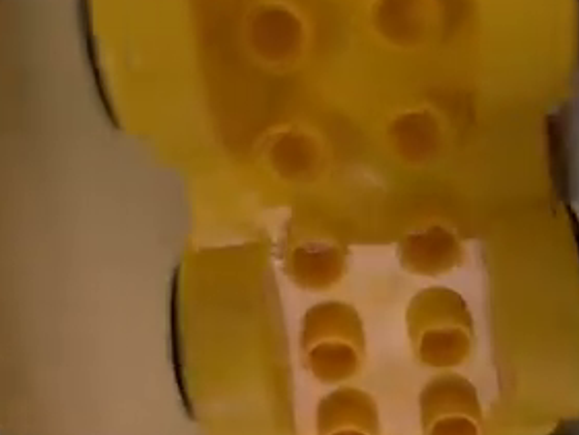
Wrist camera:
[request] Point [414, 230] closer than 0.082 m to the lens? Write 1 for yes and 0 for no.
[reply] 0
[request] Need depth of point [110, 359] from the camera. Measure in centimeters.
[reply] Close to 15.5 cm.
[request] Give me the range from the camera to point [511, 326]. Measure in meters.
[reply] The camera is 0.111 m from point [511, 326].
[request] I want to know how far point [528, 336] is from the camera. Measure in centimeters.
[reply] About 11.1 cm from the camera.
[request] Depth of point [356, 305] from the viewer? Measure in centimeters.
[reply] Roughly 11.3 cm.
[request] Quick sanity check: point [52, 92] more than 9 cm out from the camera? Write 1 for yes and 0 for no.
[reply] 1
